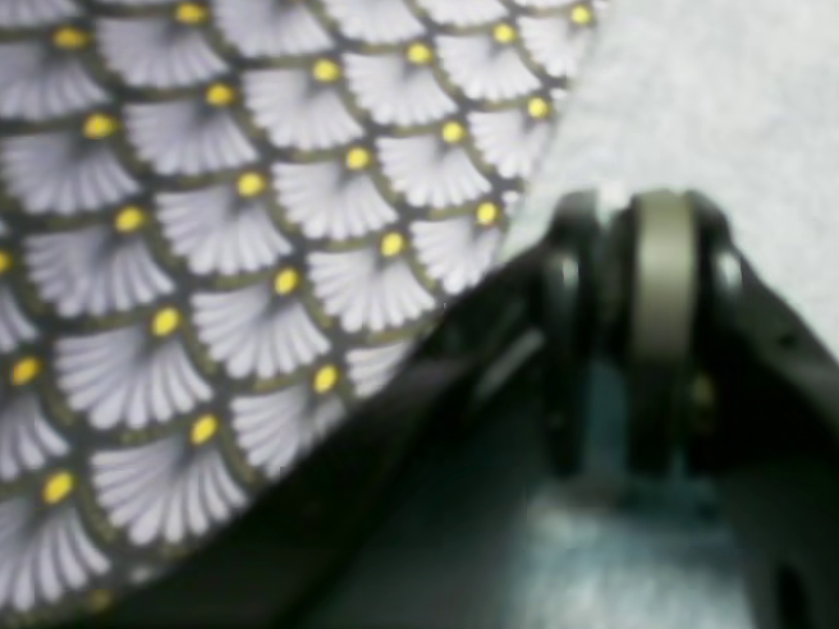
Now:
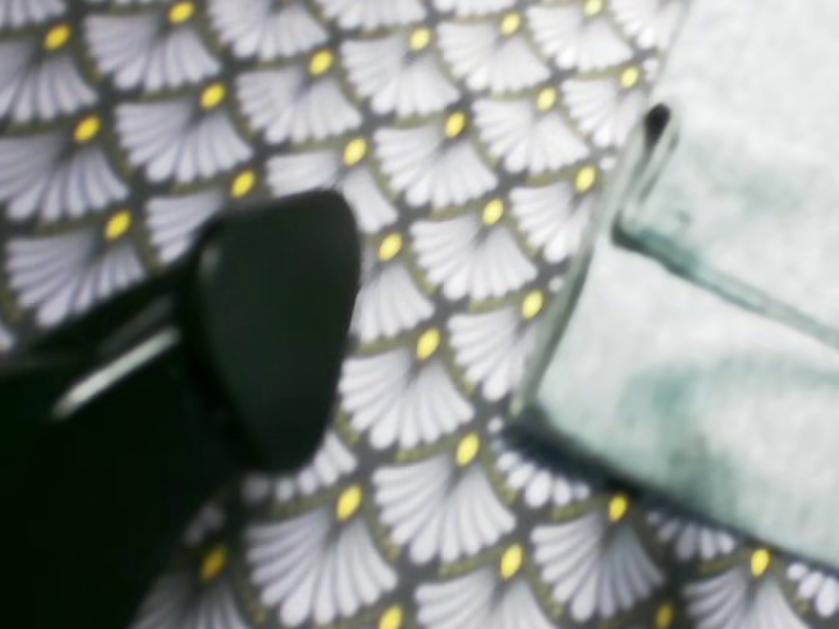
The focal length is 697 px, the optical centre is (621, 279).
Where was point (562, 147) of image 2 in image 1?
[410, 294]
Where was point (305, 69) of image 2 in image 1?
[125, 217]
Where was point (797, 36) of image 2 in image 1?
[668, 160]
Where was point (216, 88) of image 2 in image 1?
[22, 243]
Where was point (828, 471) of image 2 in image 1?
out of view
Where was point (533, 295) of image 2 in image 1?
hidden
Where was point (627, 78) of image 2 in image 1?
[485, 213]
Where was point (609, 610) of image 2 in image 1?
out of view
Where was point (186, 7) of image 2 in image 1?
out of view
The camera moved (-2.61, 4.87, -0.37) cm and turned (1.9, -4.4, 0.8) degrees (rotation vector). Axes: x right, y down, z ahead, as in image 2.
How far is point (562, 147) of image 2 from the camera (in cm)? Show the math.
In image 1: (410, 294)
Lens distortion: small
With the camera's turn undone = (410, 294) rotated by (-1.9, 4.4, -0.8) degrees = (467, 319)
Shift in y = 319 - 147 = 172 px
Pixels from centre = 319 - 279 = 40 px
Depth = (focal length × move down - pixels from centre × move ahead) / shift = (697 × 4.87 - 40 × (-0.37)) / 172 = (3394.39 - (-14.8)) / 172 = 3409.19 / 172 = 19.8 cm
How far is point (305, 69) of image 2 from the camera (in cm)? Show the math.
In image 1: (125, 217)
Lens distortion: small
With the camera's turn undone = (125, 217) rotated by (-1.9, 4.4, -0.8) degrees = (202, 249)
Shift in y = 249 - 69 = 180 px
Pixels from centre = 249 - 279 = -30 px
Depth = (focal length × move down - pixels from centre × move ahead) / shift = (697 × 4.87 - (-30) × (-0.37)) / 180 = (3394.39 - 11.1) / 180 = 3383.29 / 180 = 18.8 cm
